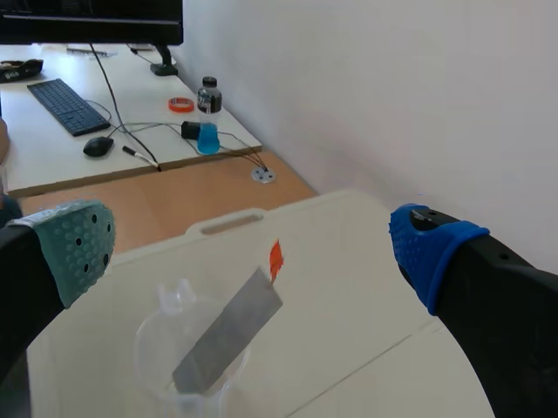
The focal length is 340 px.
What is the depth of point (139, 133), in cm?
107.3
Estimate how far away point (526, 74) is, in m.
0.496
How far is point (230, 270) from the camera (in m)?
0.452
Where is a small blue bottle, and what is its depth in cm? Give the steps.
Position in the image: (210, 99)
Opposite edges: (209, 77), (209, 153)
Apparent size = 153 - 77 = 76 px
Actual size ~ 22.6 cm
Depth = focal length * actual size / apparent size = 340 * 22.6 / 76 = 101.1 cm
